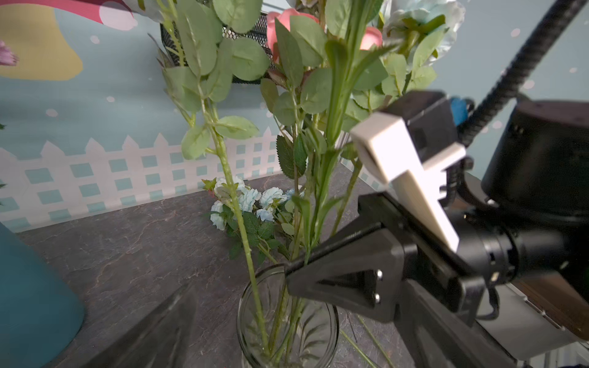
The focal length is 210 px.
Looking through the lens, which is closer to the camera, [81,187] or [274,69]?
[274,69]

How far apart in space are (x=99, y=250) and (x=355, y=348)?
52.2cm

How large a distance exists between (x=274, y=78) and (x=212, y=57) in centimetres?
6.0

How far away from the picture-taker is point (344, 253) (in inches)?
5.45

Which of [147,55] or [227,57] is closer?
[227,57]

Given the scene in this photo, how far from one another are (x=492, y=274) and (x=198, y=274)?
44.7 centimetres

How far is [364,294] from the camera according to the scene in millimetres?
149

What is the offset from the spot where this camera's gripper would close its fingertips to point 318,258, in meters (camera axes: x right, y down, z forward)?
(0.015, 0.002, 0.051)

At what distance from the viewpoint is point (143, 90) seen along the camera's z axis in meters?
0.436

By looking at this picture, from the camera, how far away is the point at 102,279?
371mm

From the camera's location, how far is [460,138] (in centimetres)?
10.5

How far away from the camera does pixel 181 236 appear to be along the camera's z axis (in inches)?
18.63

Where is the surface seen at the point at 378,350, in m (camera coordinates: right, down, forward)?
(0.149, 0.298, 0.381)

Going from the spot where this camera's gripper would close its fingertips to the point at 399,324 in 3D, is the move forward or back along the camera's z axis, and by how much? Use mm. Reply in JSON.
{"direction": "forward", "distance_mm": 47}

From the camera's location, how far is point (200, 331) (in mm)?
344

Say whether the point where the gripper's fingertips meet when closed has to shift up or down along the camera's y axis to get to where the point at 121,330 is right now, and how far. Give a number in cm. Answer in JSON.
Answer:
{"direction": "down", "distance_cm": 17.4}

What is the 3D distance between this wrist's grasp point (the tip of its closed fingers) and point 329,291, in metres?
0.060

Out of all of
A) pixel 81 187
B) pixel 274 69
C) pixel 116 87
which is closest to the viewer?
pixel 274 69

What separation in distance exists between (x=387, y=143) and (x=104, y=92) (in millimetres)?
538

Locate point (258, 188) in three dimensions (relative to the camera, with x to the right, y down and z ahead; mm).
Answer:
(-126, 30, 666)

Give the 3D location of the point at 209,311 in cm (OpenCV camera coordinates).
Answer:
(-15.8, 22.4, 36.9)

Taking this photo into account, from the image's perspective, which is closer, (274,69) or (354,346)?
(274,69)

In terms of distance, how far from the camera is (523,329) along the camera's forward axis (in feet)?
1.332

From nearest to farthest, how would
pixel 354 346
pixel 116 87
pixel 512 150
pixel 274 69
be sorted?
pixel 512 150 → pixel 274 69 → pixel 354 346 → pixel 116 87

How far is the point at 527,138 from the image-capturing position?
0.411 feet

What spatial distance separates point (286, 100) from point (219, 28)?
0.073 meters

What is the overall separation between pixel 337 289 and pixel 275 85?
0.581 ft
